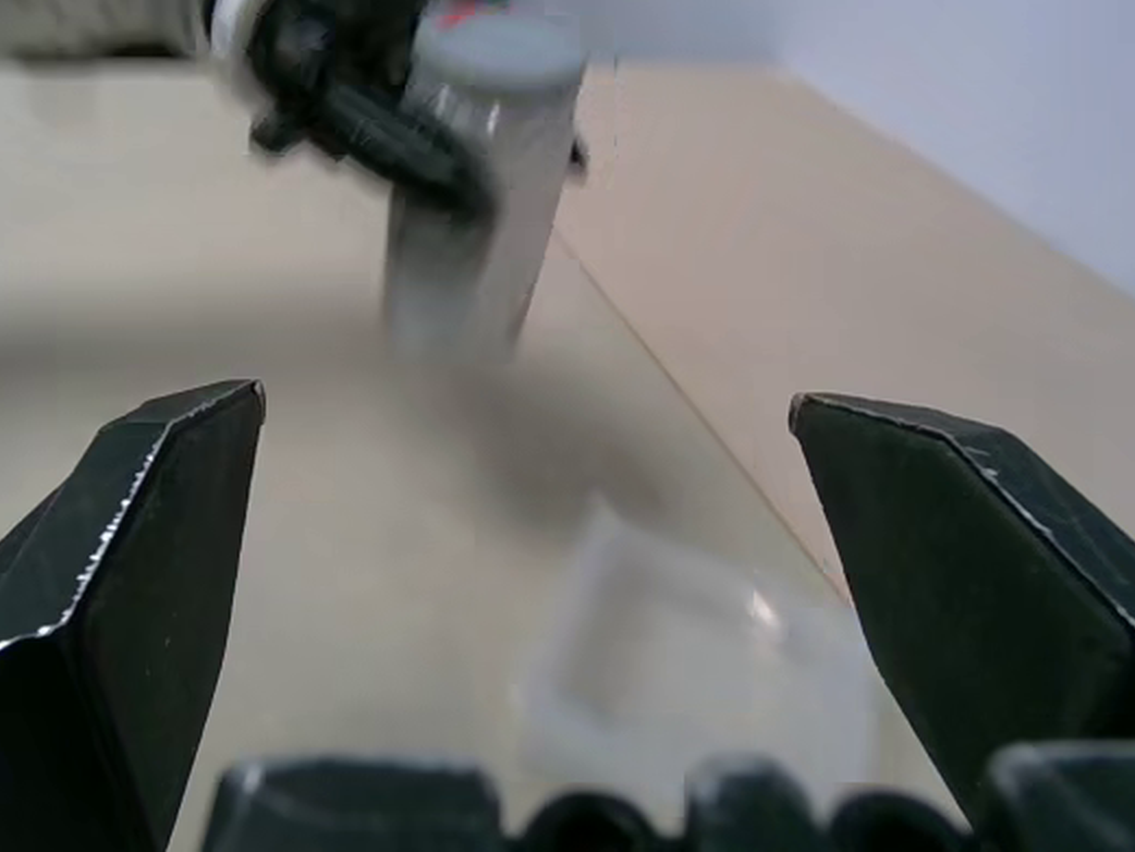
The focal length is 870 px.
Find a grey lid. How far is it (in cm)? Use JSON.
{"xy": [491, 46], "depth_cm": 25.3}
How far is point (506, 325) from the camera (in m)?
0.30
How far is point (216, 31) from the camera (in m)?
0.25
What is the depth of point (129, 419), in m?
0.08
